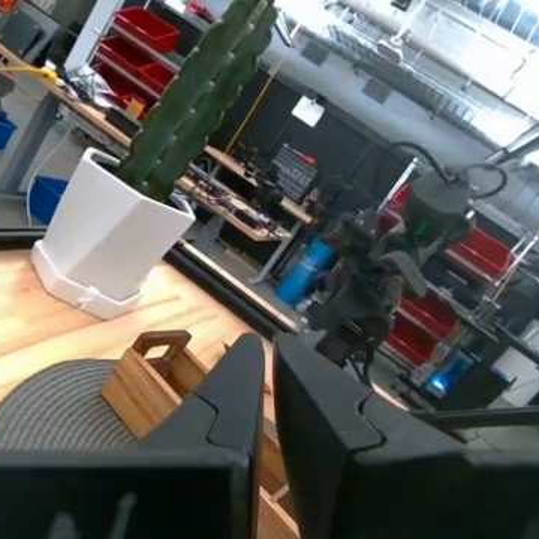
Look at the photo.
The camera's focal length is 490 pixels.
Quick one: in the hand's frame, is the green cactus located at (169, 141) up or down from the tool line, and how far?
Up: 0.6 inches.
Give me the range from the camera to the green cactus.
18.9 inches.
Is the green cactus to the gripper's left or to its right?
Left.
